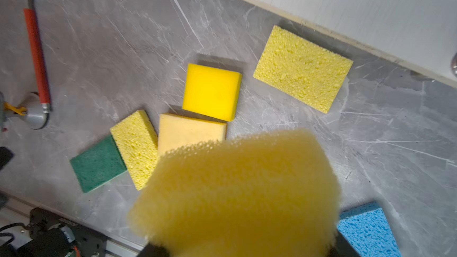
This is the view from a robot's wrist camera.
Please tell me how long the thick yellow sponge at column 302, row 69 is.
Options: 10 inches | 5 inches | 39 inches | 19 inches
5 inches
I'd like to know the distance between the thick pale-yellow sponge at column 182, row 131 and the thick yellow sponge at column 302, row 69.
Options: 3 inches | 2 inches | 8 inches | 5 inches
8 inches
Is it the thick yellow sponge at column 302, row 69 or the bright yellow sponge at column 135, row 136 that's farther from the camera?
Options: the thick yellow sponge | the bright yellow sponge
the bright yellow sponge
